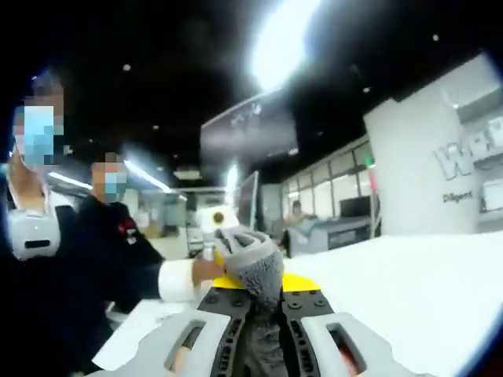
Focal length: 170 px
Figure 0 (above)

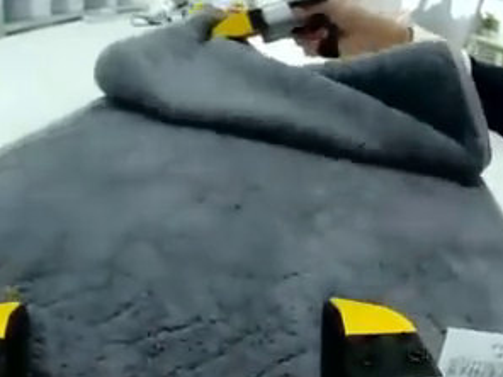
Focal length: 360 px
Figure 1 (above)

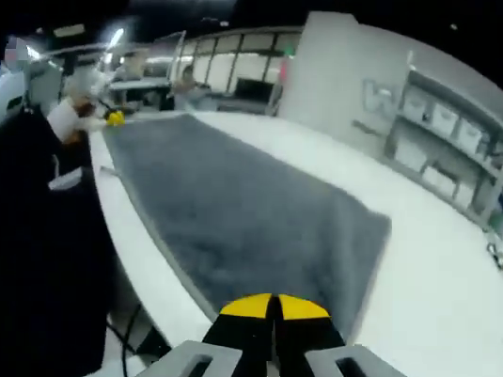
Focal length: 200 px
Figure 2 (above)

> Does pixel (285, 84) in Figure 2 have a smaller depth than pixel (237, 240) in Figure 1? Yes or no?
no
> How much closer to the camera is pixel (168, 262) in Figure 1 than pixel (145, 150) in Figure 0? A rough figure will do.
2.9m
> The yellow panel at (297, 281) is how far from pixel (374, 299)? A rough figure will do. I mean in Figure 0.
0.3m
